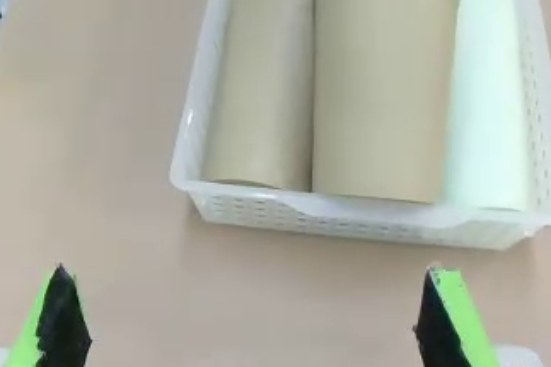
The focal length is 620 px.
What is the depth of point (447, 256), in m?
0.357
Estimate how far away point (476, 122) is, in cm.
32.6
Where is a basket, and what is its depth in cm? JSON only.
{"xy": [423, 224], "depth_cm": 30.3}
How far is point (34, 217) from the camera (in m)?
0.376
